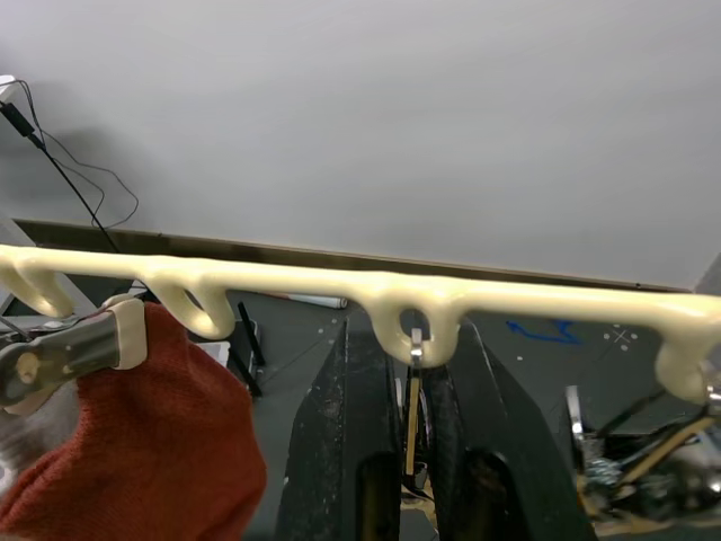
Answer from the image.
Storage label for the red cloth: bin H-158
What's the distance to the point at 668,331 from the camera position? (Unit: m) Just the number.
0.065
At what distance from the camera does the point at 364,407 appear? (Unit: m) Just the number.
0.066
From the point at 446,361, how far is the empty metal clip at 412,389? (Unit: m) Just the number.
0.008
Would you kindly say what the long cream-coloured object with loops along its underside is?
A hanging rail
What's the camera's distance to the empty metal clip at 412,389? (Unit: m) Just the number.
0.074
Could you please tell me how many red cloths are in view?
One
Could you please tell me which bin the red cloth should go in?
H-158
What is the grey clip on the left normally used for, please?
Gripping things to hang them up
